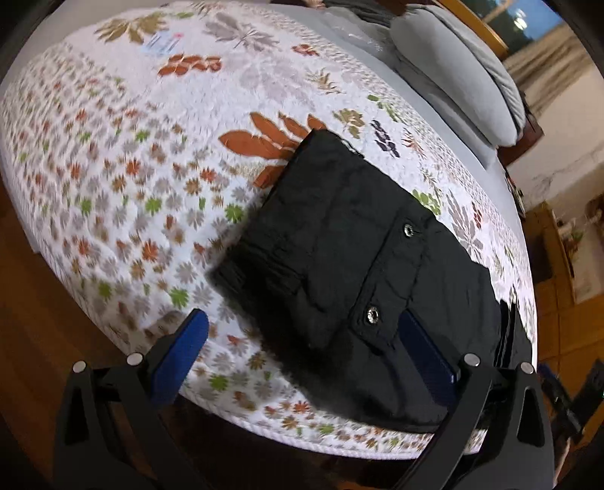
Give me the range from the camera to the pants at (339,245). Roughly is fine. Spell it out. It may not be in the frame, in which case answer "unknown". Fourteen centimetres.
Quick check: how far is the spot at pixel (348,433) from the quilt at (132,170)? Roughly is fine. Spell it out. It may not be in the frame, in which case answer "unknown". Twenty-seven centimetres.
